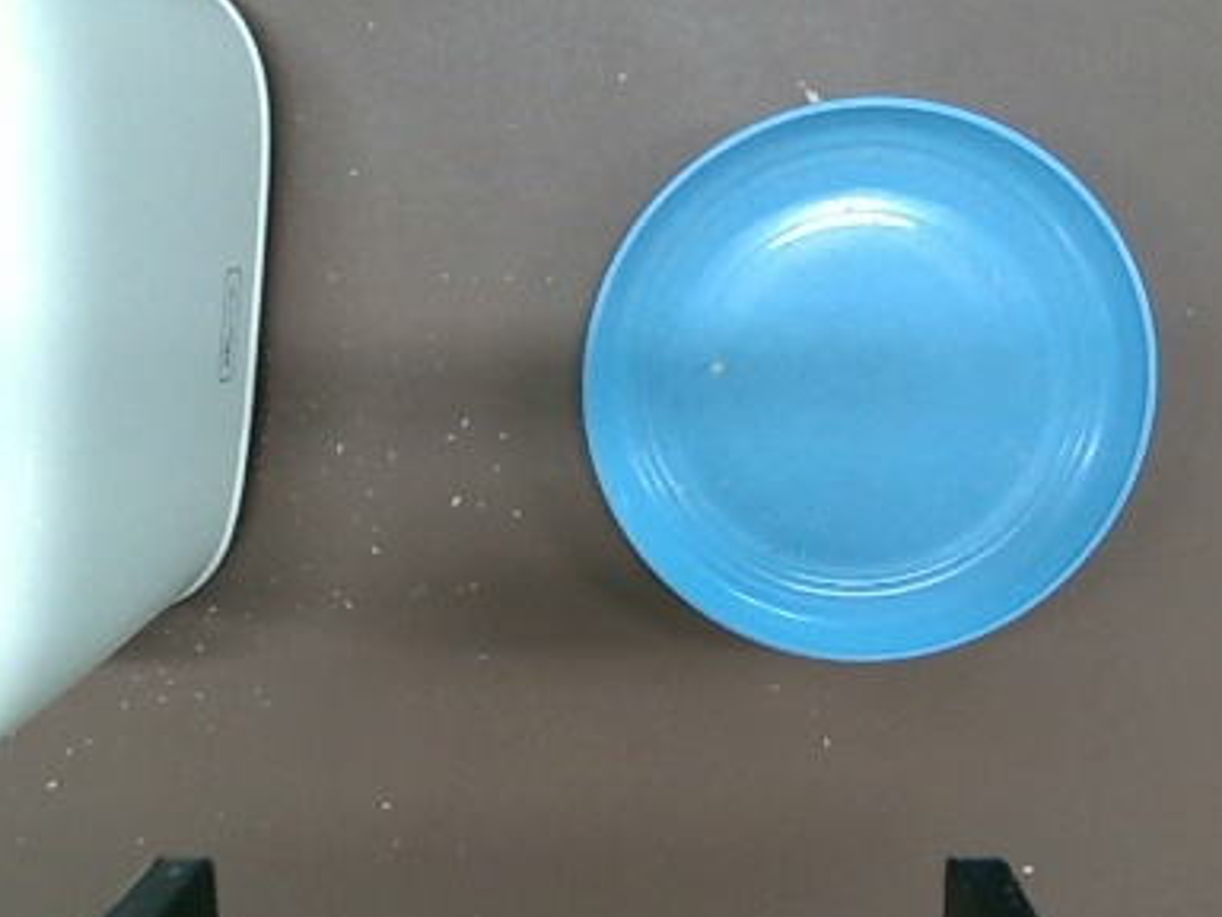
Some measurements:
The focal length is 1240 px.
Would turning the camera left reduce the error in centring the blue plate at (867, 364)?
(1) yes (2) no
2
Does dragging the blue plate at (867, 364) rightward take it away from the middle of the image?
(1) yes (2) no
1
